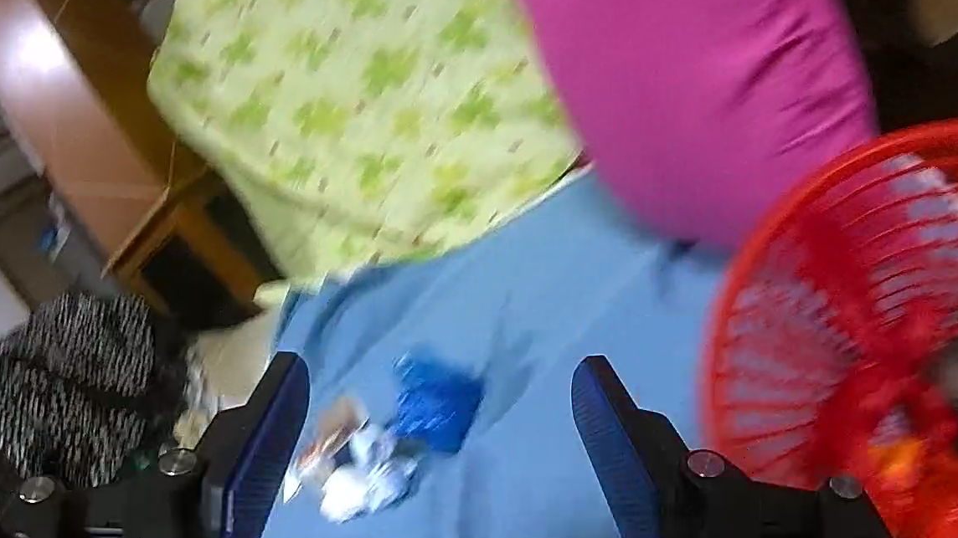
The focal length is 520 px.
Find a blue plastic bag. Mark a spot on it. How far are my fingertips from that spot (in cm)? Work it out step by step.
Where the fingertips would meet: pixel (437, 364), depth ≈ 12.9 cm
Blue plastic bag: pixel (436, 398), depth ≈ 45.0 cm
Ahead = object depth − fingertip depth = 45.0 − 12.9 = 32.1 cm
Right of the fingertips ≈ 0.2 cm
Down from the fingertips ≈ 12.4 cm
Distance = √(ahead² + right² + down²) = √(32.1² + 0.2² + 12.4²) = 34.4 cm
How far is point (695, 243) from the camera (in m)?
0.457
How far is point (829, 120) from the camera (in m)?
0.233
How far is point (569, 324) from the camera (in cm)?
49.5
